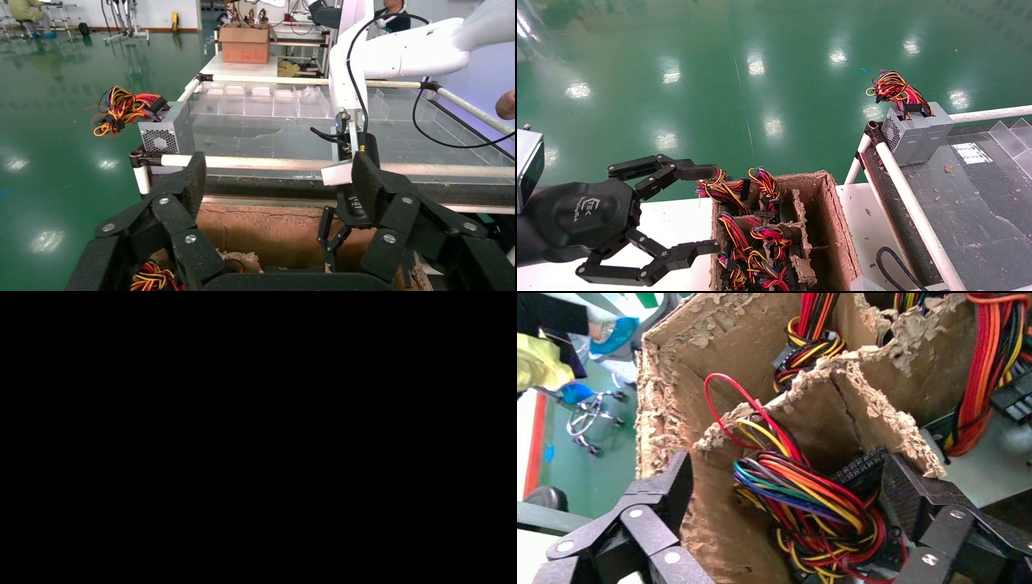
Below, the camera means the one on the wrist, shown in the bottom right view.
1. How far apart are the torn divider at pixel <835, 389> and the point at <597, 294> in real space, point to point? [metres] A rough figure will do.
roughly 1.90 m
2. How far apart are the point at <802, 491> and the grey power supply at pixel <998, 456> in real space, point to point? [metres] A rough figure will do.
roughly 0.13 m
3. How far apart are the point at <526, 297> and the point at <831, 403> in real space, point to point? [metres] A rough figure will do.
roughly 1.75 m
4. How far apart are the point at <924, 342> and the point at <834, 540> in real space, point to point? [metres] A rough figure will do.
roughly 0.12 m
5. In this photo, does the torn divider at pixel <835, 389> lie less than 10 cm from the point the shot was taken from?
No
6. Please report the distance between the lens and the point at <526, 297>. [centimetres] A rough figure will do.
139 cm from the camera.
